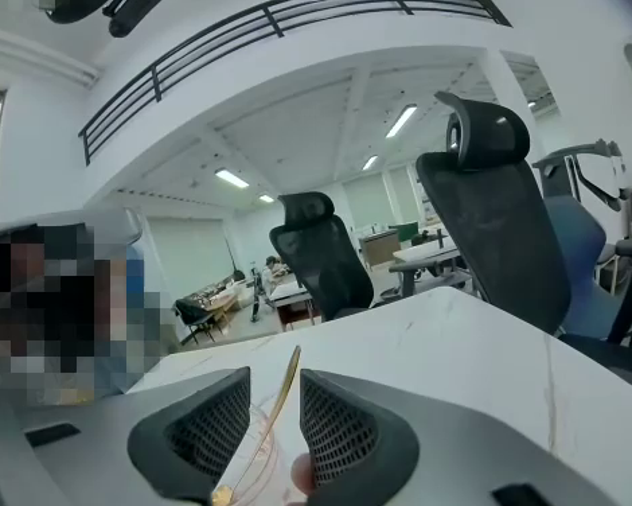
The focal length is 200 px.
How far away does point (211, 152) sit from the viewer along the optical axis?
2608 millimetres

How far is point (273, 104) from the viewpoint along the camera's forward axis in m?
2.13

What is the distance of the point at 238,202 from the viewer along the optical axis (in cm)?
485.6

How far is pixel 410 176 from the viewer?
5293mm

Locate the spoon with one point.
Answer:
[279, 404]

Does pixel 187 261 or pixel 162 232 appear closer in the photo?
pixel 162 232

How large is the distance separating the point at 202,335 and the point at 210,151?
9.725ft

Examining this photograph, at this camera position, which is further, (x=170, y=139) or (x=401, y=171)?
(x=401, y=171)

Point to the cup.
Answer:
[252, 479]

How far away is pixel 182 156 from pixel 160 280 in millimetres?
1982

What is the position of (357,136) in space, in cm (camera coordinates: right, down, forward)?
(86.9, -231.5, 386.2)

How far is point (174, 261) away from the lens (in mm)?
3328

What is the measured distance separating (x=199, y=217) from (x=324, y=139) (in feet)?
10.98

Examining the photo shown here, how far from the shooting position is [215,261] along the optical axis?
15.383 ft

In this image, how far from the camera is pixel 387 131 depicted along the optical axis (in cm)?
359.1

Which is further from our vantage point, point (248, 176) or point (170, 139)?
point (248, 176)

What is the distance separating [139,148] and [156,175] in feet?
3.59

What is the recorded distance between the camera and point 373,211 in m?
5.42

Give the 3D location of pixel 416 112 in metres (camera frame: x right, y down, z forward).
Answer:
(1.927, -2.599, 3.337)
